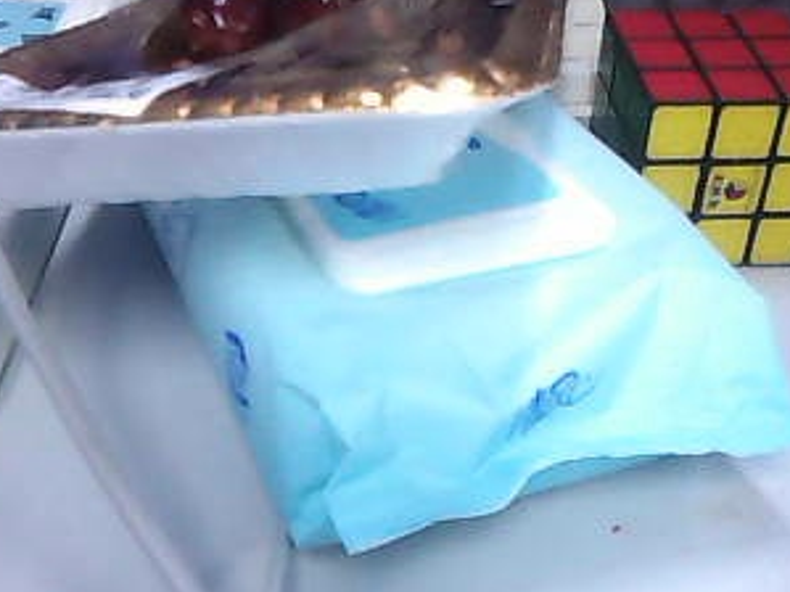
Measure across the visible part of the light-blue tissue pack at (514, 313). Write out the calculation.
Real span ~ 11.4 cm
Opposite edges: (234, 393), (720, 256)
Span in the image = sqrt((720 - 234)**2 + (393 - 256)**2) = 505 px
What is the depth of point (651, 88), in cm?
32.2
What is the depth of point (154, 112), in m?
0.21
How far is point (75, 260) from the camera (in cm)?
34.4
